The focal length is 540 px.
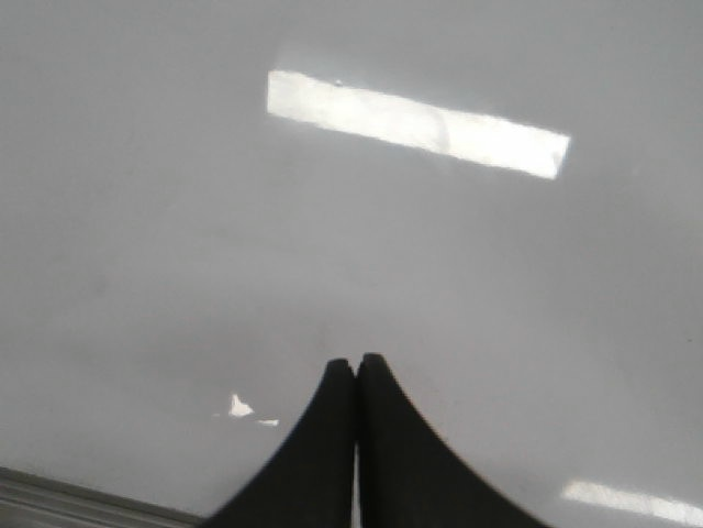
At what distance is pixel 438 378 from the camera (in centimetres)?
18.0

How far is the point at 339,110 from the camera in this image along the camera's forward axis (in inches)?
7.87

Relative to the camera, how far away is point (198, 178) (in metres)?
0.191

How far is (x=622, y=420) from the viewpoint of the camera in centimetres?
17.9

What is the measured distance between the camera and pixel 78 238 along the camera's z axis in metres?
0.185

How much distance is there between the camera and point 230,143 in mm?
195

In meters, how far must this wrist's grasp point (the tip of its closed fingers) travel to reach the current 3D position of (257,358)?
0.070

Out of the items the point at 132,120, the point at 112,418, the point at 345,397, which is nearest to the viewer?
the point at 345,397

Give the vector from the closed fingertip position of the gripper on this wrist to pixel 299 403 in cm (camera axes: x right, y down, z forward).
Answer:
(-1.9, 1.8, 6.0)

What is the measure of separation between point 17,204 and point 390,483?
0.175m

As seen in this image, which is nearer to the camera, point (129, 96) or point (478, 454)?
point (478, 454)

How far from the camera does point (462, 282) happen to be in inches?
7.38

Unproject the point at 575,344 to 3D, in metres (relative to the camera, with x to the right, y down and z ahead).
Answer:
(0.075, 0.031, 0.185)

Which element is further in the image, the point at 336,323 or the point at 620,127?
the point at 620,127

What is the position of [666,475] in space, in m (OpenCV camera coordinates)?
(0.100, 0.072, 0.176)

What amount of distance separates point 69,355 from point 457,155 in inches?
5.87

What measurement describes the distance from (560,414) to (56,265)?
17.6cm

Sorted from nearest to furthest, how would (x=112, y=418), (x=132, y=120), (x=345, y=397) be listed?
(x=345, y=397) < (x=112, y=418) < (x=132, y=120)

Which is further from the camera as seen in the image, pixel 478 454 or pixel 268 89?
pixel 268 89

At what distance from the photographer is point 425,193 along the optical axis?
194 millimetres

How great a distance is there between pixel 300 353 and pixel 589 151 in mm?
128

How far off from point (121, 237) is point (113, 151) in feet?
0.105

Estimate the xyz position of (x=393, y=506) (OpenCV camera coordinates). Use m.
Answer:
(0.004, 0.030, 0.064)

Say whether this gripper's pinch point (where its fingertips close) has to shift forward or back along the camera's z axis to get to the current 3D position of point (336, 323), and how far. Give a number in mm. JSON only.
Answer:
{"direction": "forward", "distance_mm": 65}

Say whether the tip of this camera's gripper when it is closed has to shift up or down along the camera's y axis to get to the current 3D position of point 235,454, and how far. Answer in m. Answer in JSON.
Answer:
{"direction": "down", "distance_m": 0.032}

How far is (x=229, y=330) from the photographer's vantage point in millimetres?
180
